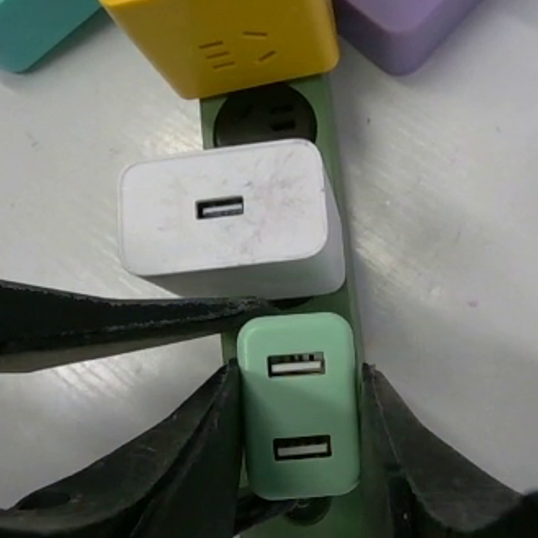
Prompt: With the gripper opened to 34 mm, will the mint-green USB charger at column 295, row 357 fit between the fingers?
Response: yep

Prompt: Tell me the actual length of the mint-green USB charger at column 295, row 357.
Response: approx. 39 mm

Prompt: Please identify which of the white charger at column 229, row 221 and the mint-green USB charger at column 295, row 357 is nearest the camera.
Response: the mint-green USB charger

